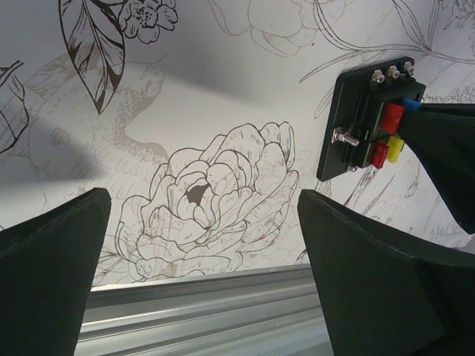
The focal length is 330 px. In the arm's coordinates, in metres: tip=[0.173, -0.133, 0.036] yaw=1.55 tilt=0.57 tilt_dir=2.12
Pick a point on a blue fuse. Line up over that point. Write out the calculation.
Blue fuse: at (410, 105)
Going straight down, the gripper lands at: (163, 158)
Gap right in the picture: about 0.156 m
Gap up in the picture: about 0.009 m
Picture right, in the arm's axes = (cos(yaw), sin(yaw)) = (cos(1.55), sin(1.55)) = (0.021, 1.000)
Picture up, in the arm's axes = (-sin(yaw), cos(yaw)) = (-1.000, 0.021)
Move = gap right * picture right + gap up * picture up = 0.156 * (0.021, 1.000) + 0.009 * (-1.000, 0.021) = (-0.006, 0.156) m
Target = tip + move = (0.173, -0.133) + (-0.006, 0.156) = (0.167, 0.023) m
Distance to move = sqrt((-0.006)^2 + 0.156^2) = 0.156 m
Lined up to begin with (within 0.02 m)? 0.156 >= 0.02, so no
